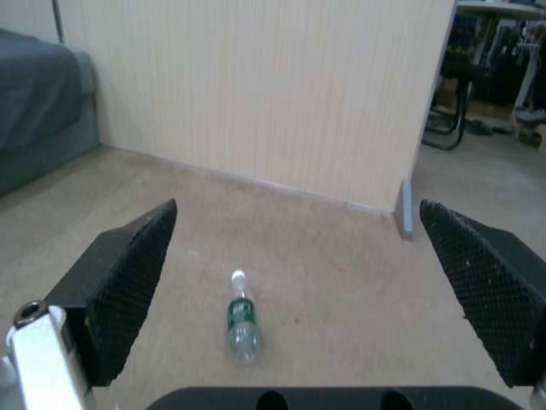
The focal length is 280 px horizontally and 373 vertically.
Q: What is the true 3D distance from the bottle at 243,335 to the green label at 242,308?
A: about 4 centimeters
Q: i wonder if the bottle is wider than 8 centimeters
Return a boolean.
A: false
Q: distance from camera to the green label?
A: about 52 centimeters
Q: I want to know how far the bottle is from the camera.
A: about 49 centimeters
